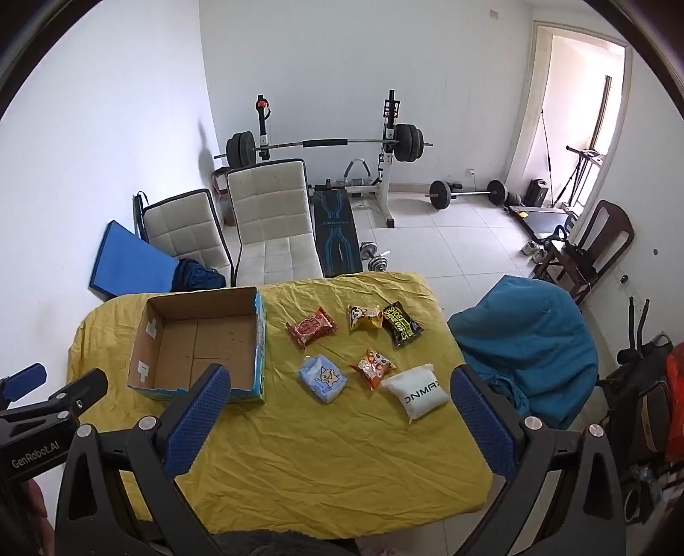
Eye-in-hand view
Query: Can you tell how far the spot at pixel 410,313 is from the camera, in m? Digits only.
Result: 0.682
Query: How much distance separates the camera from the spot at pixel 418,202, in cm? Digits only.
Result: 239.8
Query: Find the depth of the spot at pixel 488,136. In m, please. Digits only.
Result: 2.031
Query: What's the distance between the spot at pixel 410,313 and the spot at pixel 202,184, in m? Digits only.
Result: 1.864
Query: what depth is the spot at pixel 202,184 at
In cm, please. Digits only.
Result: 172.5
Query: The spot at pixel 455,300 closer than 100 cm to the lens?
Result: no
